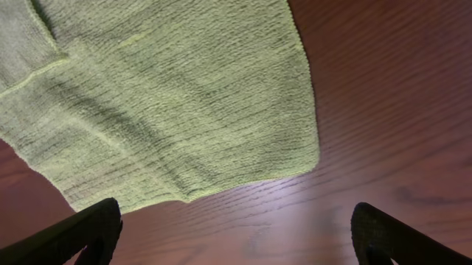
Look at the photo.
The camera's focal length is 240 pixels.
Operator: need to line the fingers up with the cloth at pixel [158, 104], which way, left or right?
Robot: left
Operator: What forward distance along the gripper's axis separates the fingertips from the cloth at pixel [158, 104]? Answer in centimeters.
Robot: about 12.2 centimeters
